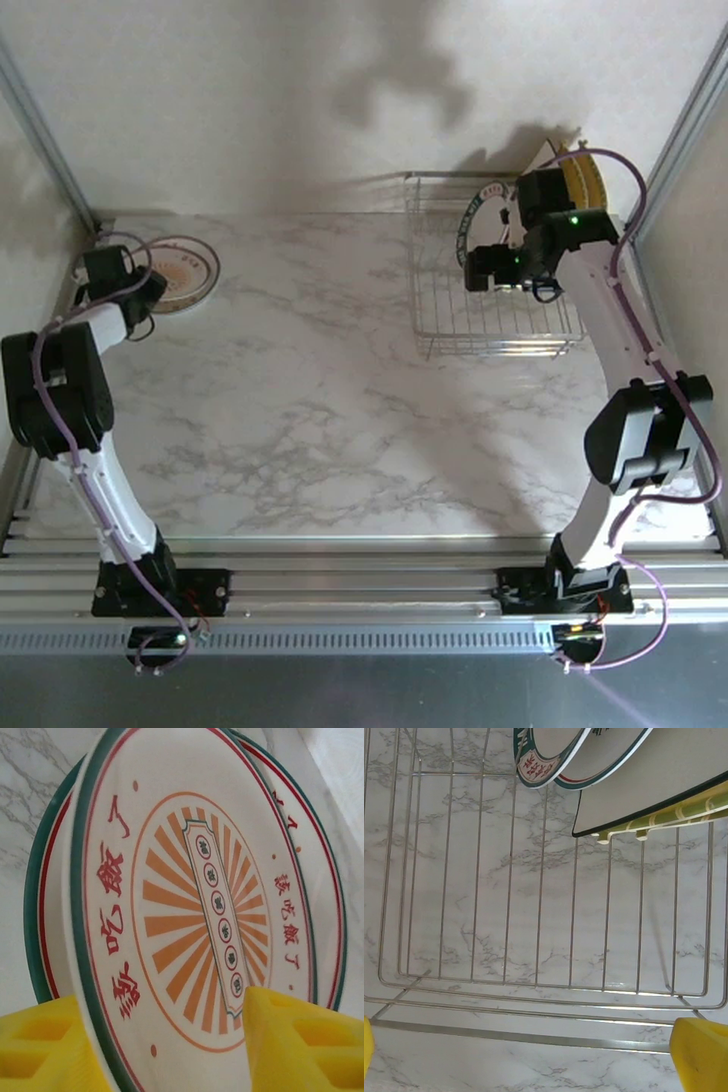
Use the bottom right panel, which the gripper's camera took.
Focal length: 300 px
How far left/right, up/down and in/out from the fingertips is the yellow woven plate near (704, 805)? 0.114m to the right, 0.056m up and 0.130m forward
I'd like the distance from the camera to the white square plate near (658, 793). 0.190m
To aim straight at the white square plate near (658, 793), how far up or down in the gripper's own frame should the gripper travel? 0.062m up
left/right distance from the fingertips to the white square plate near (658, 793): 0.086m to the right
